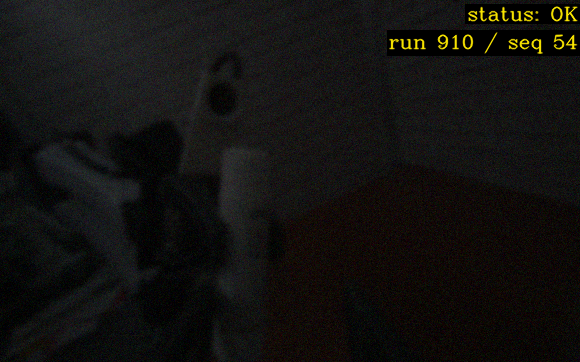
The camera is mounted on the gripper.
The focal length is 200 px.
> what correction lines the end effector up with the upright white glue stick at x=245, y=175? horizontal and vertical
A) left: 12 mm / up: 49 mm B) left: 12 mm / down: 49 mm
A
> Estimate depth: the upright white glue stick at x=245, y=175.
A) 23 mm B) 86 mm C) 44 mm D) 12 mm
B
